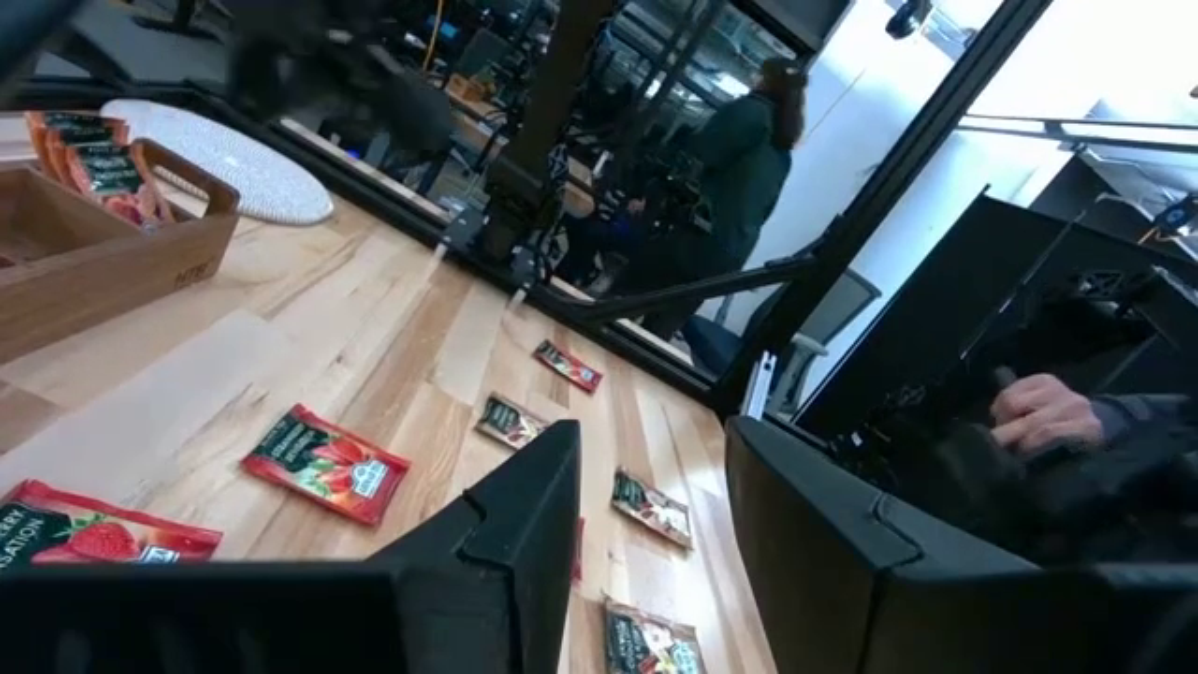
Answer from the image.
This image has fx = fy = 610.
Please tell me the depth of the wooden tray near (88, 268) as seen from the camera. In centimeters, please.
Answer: approximately 29.4 cm
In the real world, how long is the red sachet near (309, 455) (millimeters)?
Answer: approximately 74 mm
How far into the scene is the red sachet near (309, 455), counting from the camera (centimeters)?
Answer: approximately 33.0 cm
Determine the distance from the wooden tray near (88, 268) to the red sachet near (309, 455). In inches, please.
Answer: approximately 5.5 in
